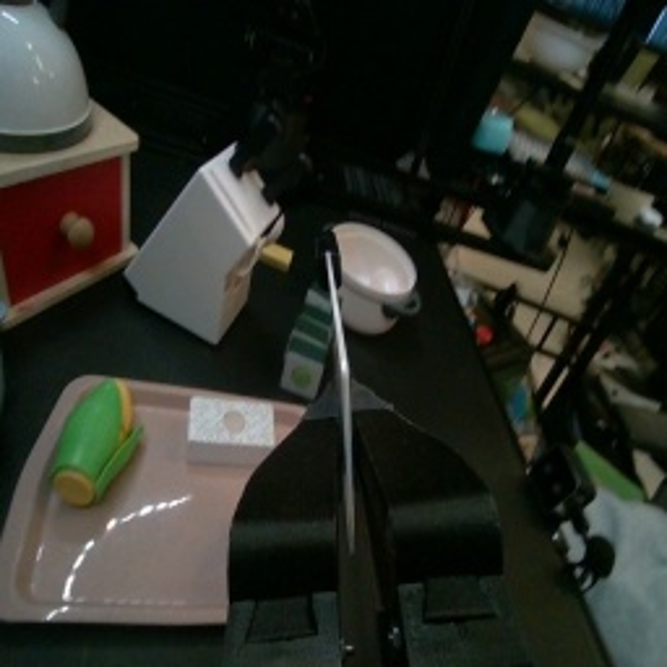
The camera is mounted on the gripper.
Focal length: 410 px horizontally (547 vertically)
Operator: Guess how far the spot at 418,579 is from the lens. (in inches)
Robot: Estimated at 2.8 inches.
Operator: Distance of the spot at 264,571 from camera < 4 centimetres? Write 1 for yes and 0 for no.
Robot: 0
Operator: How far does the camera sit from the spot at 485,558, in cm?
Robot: The depth is 7.2 centimetres.
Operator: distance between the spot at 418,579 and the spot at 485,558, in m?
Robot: Around 0.012 metres.
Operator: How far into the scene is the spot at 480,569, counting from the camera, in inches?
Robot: Close to 2.8 inches.
